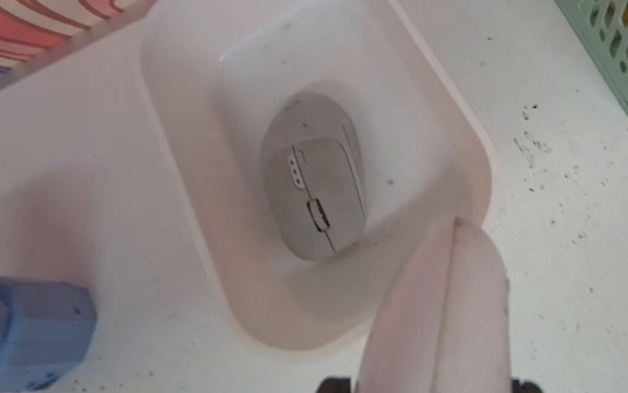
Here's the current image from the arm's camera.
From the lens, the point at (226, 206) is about 33 centimetres away.
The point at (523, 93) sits 29 centimetres from the camera.
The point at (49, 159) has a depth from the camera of 42 centimetres.
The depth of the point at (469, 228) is 9 centimetres.
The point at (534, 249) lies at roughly 27 centimetres from the camera.
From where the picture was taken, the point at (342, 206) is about 29 centimetres away.
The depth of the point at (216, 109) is 37 centimetres.
